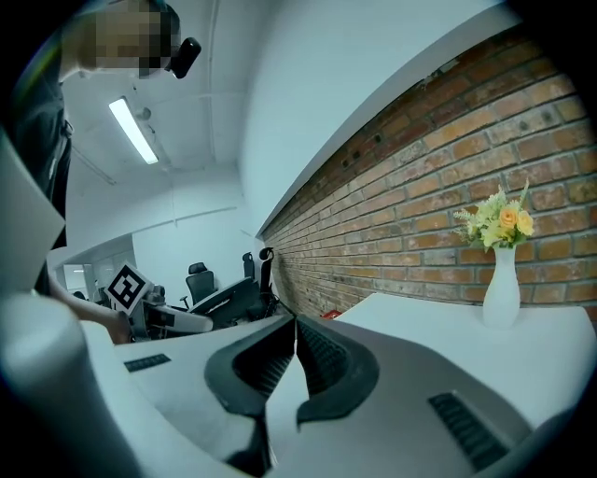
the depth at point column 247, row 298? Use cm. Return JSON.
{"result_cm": 25.1}
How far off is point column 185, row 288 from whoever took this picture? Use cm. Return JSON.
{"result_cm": 205.0}
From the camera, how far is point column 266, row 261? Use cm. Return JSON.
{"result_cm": 162.6}
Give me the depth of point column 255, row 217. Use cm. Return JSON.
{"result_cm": 204.8}
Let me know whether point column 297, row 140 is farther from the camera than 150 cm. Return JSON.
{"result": false}
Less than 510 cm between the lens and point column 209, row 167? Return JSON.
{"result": true}
